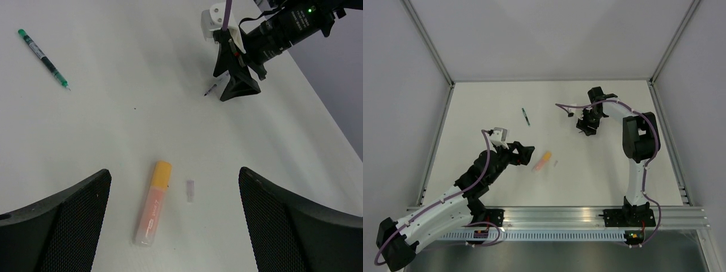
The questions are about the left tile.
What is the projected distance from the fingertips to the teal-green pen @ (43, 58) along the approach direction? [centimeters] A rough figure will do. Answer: Looks like 24 cm.
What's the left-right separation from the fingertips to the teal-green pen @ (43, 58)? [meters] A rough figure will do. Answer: My estimate is 0.20 m to the left.
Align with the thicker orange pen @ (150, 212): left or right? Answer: Left, no doubt.
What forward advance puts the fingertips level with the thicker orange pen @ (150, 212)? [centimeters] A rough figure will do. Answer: The thicker orange pen @ (150, 212): 5 cm.
